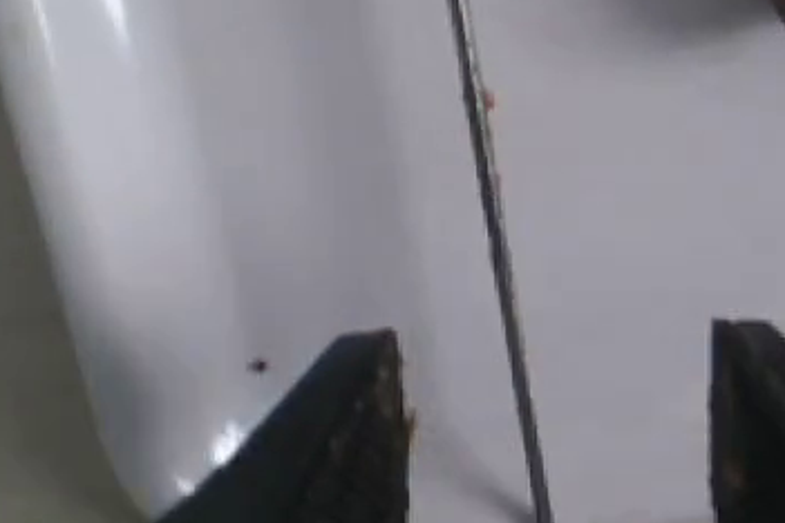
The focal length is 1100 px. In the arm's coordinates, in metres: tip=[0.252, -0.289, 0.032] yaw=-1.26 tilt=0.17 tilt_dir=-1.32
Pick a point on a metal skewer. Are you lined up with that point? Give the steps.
Metal skewer: pixel (477, 99)
Where the gripper would land: (507, 248)
Gap right in the image ≈ -0.003 m
Gap up in the image ≈ 0.022 m
Image right, in the arm's axes = (cos(yaw), sin(yaw)) = (cos(-1.26), sin(-1.26)) = (0.306, -0.952)
Image up, in the arm's axes = (-sin(yaw), cos(yaw)) = (0.952, 0.306)
Move = gap right × image right + gap up × image up = -0.003 × (0.306, -0.952) + 0.022 × (0.952, 0.306) = (0.020, 0.010) m
New position = tip + move = (0.252, -0.289) + (0.020, 0.010) = (0.272, -0.279) m
Distance to move = √(0.020² + 0.010²) = 0.022 m
Lined up (within 0.02 m)? 0.022 ≥ 0.02, so no
